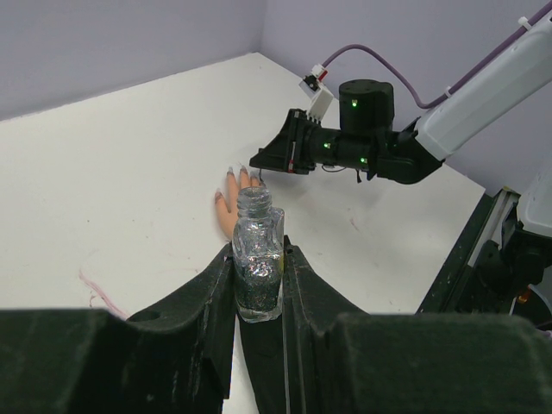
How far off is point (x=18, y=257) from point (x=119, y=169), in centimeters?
~19.5 cm
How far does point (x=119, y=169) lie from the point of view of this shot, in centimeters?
~55.3 cm
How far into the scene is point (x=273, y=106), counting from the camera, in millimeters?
~789 mm
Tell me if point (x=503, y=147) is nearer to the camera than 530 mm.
No
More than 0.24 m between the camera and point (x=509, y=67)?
Yes
